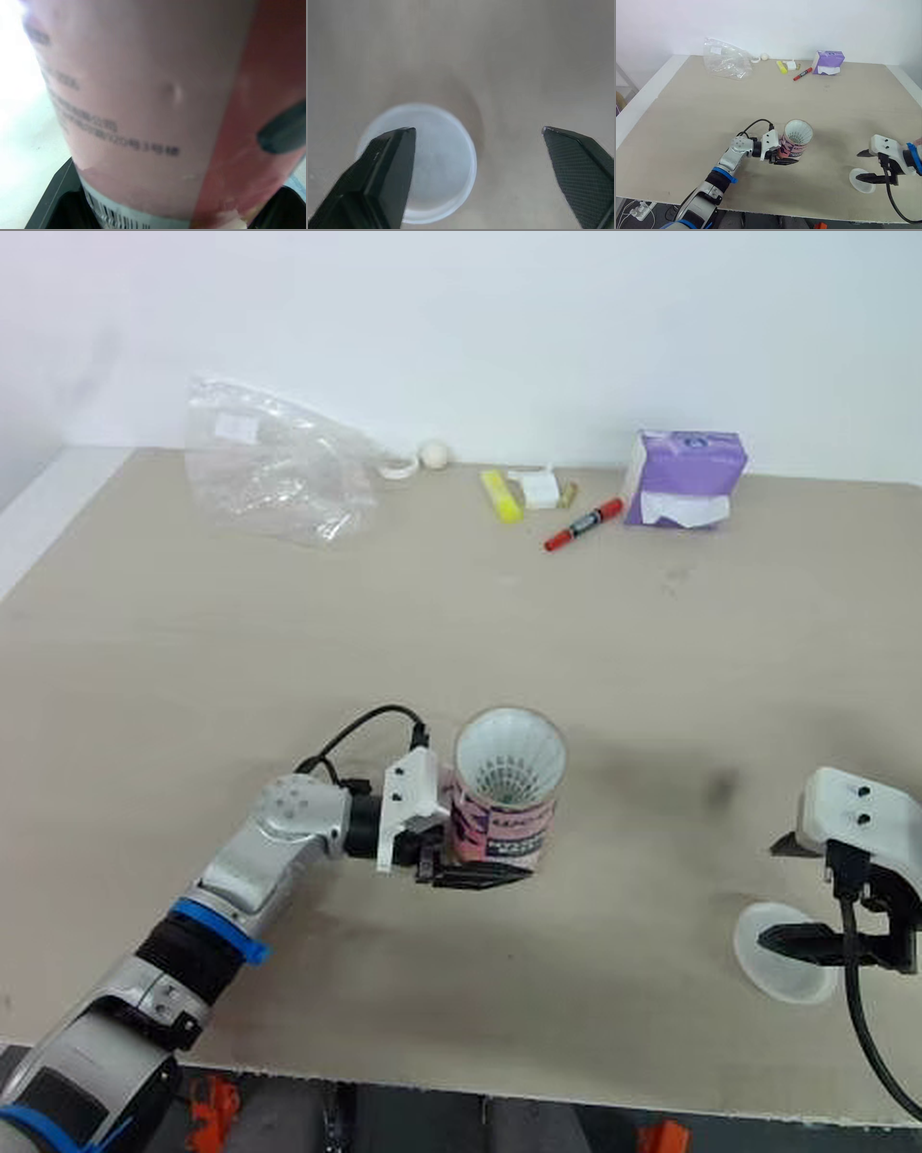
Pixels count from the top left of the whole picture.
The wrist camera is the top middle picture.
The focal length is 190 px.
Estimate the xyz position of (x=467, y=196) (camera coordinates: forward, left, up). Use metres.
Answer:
(0.110, -0.003, -0.048)

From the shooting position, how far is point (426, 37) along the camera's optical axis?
0.391 feet

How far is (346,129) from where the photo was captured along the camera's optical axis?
0.385 ft

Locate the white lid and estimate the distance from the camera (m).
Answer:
(432, 171), 0.116 m

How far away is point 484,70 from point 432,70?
0.03 meters

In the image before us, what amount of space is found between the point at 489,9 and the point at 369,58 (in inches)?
3.25

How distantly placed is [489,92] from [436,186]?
67 millimetres

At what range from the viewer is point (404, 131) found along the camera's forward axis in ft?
0.27

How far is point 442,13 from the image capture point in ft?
0.39

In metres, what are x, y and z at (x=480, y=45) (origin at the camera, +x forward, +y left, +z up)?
(0.119, -0.012, 0.044)

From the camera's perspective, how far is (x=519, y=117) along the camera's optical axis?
0.387ft

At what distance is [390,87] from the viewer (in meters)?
0.12

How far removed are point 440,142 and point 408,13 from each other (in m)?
0.09

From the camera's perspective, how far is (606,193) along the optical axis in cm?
6.1

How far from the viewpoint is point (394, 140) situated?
0.07 metres
